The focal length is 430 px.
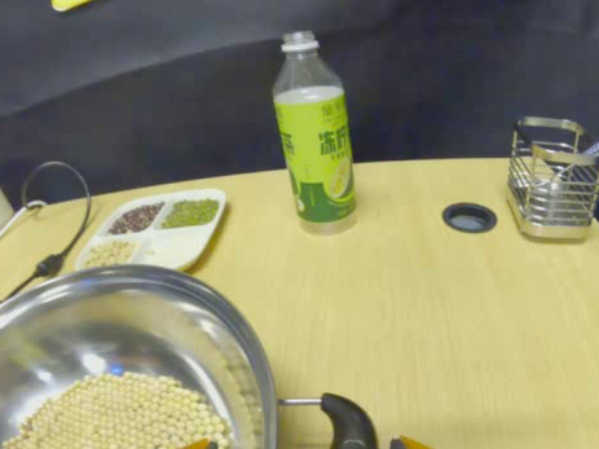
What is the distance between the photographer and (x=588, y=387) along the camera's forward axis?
20.9 cm

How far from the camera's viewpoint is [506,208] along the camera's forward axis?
410mm

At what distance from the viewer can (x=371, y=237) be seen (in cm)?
39.8

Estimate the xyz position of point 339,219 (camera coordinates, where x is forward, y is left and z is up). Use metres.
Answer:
(0.405, -0.039, 0.006)

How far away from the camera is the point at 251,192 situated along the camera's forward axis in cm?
52.0

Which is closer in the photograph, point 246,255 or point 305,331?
point 305,331

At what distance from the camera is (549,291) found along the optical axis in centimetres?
29.4

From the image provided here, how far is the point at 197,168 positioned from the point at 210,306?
509mm

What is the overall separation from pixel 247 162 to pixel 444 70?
361 mm

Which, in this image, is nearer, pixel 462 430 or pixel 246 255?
pixel 462 430

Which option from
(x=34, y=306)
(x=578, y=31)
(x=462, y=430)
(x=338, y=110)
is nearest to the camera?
(x=462, y=430)

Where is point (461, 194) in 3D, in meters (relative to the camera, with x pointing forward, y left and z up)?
(0.447, -0.181, 0.043)

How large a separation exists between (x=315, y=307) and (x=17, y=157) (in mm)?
722

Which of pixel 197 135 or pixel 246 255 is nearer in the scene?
pixel 246 255

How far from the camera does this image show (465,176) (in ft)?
1.591

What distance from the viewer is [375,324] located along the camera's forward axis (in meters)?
0.298

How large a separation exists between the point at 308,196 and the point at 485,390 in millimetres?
248

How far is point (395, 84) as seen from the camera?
0.602 m

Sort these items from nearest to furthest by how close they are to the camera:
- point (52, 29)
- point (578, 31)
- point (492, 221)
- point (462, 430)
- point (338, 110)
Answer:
point (462, 430), point (338, 110), point (492, 221), point (578, 31), point (52, 29)

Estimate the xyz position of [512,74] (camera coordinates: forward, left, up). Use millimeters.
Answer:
(563, -331, 284)

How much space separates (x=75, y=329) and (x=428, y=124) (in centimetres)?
58.5

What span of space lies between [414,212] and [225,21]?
43.4 cm

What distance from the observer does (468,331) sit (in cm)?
27.4
